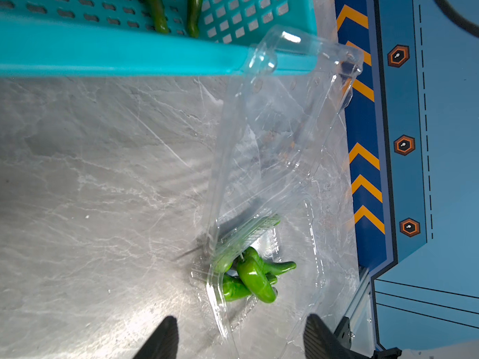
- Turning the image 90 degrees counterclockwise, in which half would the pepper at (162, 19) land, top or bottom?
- Bottom.
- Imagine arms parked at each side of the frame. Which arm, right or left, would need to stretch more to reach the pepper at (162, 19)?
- Right.
